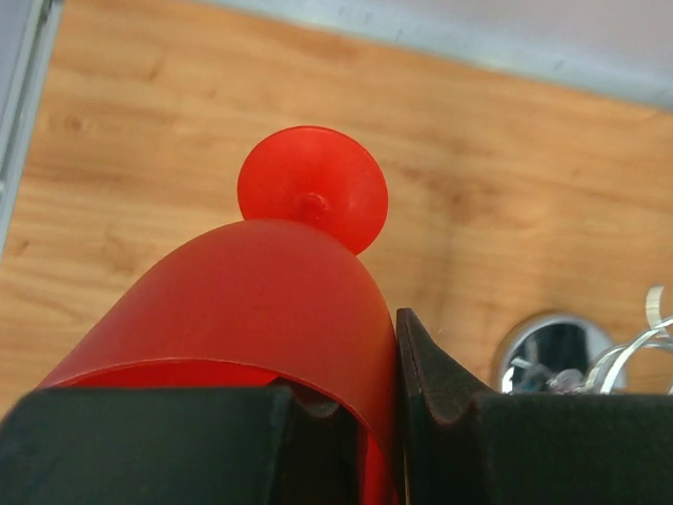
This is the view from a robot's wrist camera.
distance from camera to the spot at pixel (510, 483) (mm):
29
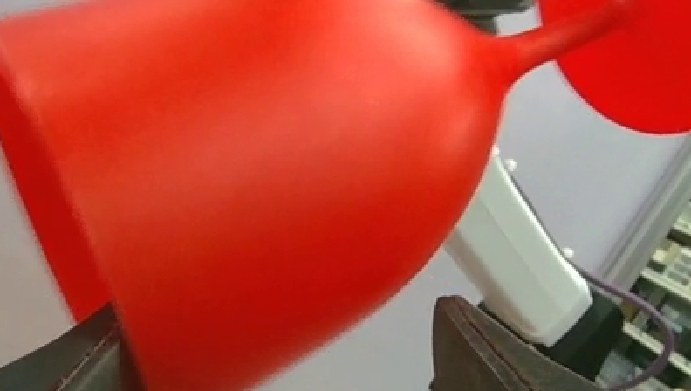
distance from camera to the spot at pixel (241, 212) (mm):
120
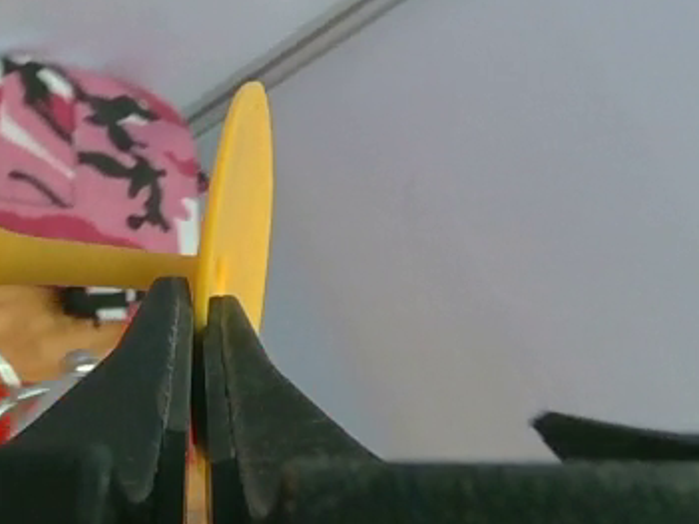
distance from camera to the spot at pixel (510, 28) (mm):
854
